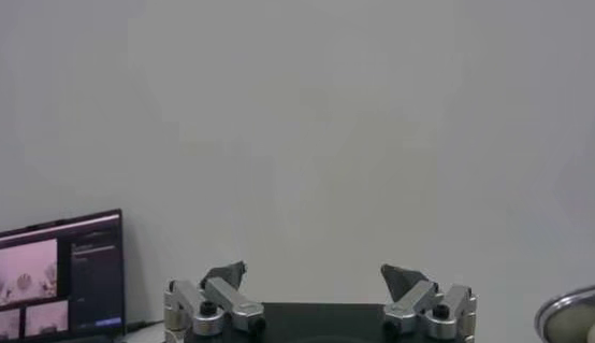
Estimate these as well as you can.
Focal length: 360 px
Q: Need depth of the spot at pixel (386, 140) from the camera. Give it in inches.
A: ~27.6 in
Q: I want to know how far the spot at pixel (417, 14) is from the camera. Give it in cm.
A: ~71.4 cm
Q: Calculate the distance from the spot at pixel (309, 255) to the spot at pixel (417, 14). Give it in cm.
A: ~52.4 cm
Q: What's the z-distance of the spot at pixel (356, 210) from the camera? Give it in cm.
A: ~69.7 cm
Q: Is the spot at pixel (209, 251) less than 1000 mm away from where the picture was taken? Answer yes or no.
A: yes
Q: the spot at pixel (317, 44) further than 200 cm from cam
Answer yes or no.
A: no
